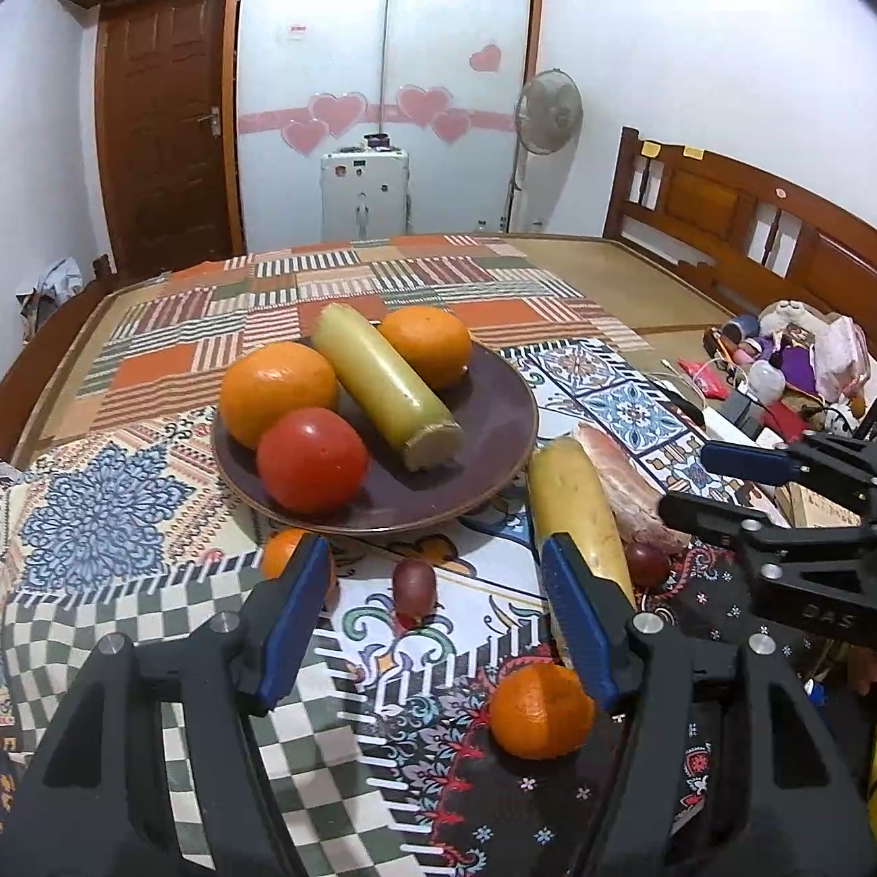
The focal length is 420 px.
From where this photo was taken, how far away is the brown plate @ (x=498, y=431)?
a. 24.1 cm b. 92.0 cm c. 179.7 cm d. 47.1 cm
a. 24.1 cm

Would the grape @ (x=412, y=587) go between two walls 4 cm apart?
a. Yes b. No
a. Yes

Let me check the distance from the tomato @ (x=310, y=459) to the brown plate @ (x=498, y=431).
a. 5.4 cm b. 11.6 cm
b. 11.6 cm

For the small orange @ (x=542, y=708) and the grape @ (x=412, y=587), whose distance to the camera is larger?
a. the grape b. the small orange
a. the grape

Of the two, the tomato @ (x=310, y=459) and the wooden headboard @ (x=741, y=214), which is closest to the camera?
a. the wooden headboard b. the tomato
b. the tomato

